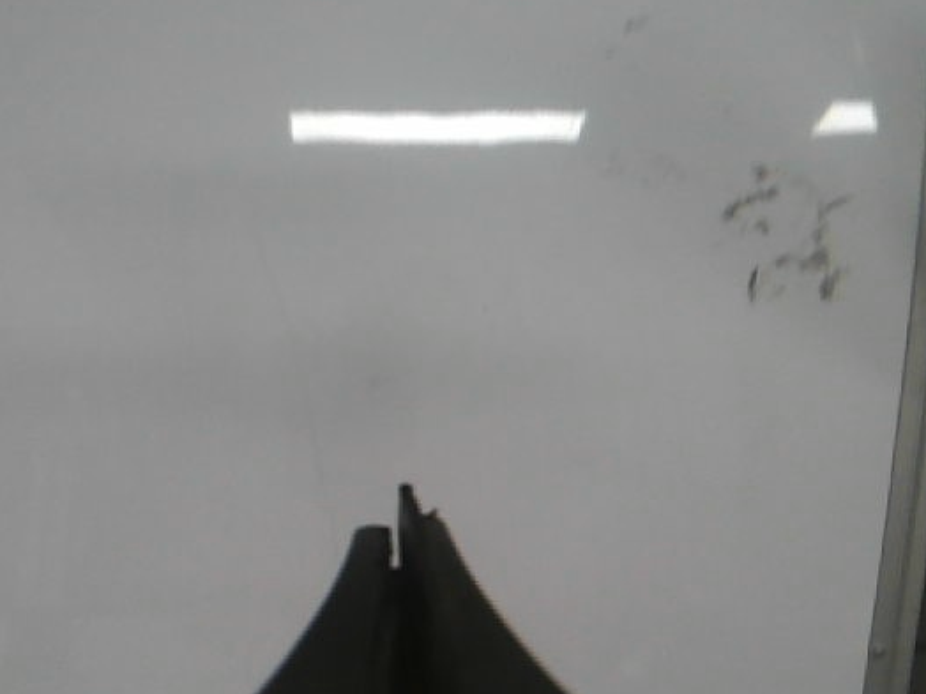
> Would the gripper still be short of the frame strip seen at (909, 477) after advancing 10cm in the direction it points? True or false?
true
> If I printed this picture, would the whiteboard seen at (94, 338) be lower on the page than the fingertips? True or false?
false
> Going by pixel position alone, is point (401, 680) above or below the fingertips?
below
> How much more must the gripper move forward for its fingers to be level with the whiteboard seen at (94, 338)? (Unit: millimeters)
231mm
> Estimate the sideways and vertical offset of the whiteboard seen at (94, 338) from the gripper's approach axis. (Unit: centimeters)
12.0cm to the left, then 4.5cm down
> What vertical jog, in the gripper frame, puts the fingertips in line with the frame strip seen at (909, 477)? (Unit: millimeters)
104mm down
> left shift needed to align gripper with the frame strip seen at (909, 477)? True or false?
false
